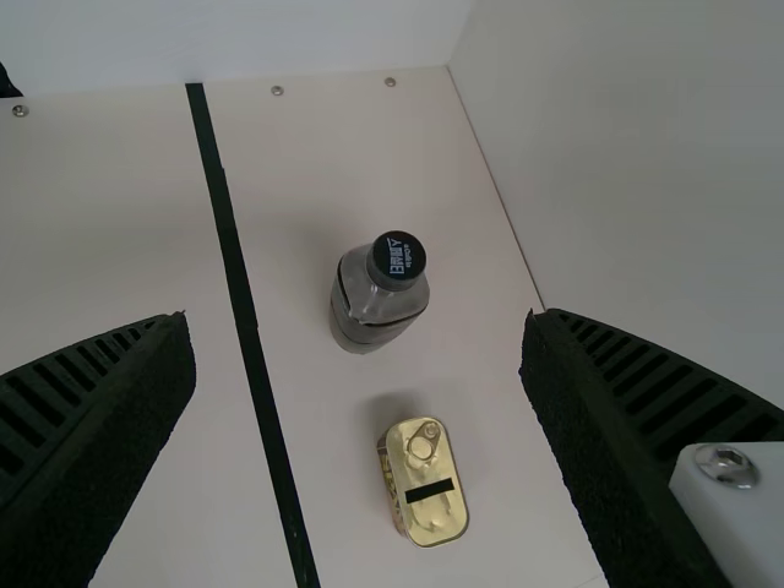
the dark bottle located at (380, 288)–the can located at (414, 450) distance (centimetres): 15.4
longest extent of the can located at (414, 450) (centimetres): 10.1
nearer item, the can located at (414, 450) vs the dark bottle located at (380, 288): dark bottle
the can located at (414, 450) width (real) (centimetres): 6.0
